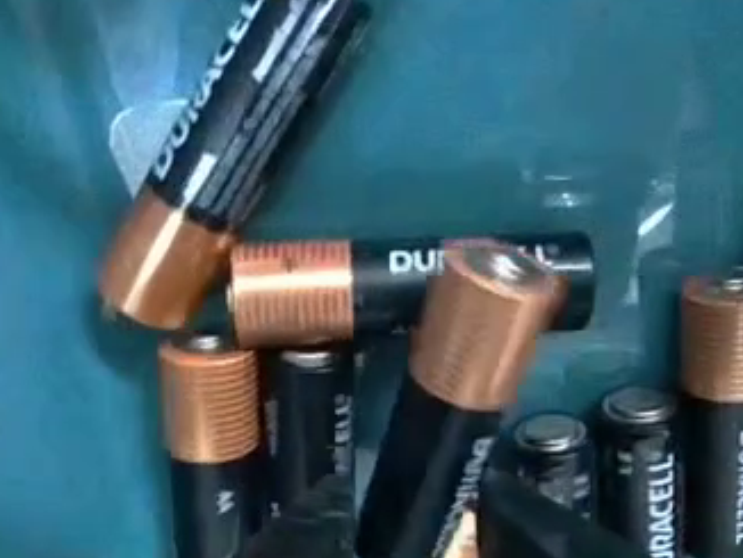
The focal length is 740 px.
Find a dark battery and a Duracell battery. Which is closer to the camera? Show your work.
Dark battery: at (639, 470), depth ~ 11.4 cm
Duracell battery: at (295, 30), depth ~ 8.6 cm
Depths: 8.6 < 11.4
Answer: Duracell battery
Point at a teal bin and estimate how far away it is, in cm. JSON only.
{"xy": [568, 89], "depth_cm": 10.2}
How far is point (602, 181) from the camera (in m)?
0.107
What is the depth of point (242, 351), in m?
0.100
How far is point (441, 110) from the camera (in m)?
0.102
